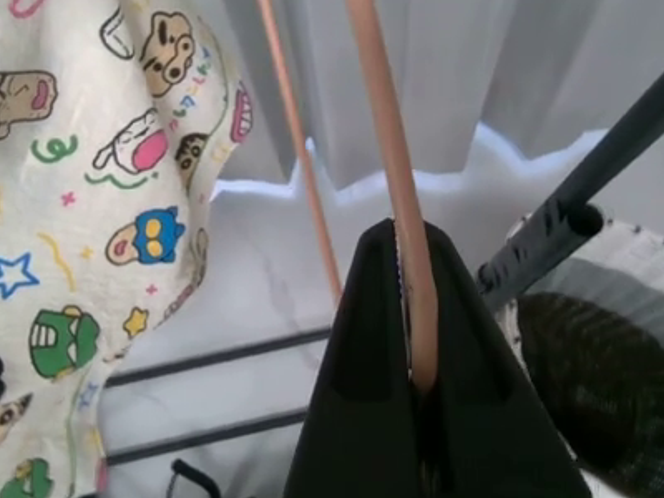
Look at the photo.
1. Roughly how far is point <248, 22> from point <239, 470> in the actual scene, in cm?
78.4 cm.
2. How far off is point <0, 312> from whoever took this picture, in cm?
29.0 cm.
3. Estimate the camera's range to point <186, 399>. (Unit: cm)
104.2 cm.
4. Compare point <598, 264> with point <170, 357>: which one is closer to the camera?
Point <598, 264>.
